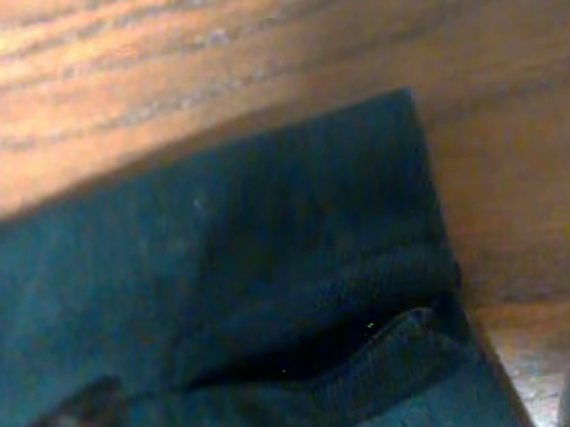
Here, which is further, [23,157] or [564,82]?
[23,157]

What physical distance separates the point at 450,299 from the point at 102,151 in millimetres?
76

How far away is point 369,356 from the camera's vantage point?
12.6 centimetres

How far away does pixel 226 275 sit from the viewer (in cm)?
13.2

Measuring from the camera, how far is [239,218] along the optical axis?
130 millimetres

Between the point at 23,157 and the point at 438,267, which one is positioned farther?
the point at 23,157

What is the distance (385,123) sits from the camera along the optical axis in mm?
123

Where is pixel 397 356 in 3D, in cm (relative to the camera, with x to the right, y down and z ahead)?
(2.1, 2.7, 12.4)

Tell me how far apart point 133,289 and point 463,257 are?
6.6cm

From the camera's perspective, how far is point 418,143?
12.2 centimetres

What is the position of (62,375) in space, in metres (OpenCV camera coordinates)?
(-0.046, 0.034, 0.143)

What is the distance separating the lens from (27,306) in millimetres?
143

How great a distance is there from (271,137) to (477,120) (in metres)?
0.039

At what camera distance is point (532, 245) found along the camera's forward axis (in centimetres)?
11.8

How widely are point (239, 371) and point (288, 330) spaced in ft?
0.044

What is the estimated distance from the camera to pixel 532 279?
4.67 inches

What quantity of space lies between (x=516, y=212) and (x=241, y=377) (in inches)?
2.45

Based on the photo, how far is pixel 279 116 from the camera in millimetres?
127

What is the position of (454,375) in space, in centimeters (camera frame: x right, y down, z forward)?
(3.2, 3.0, 12.2)

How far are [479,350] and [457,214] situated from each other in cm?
2.6
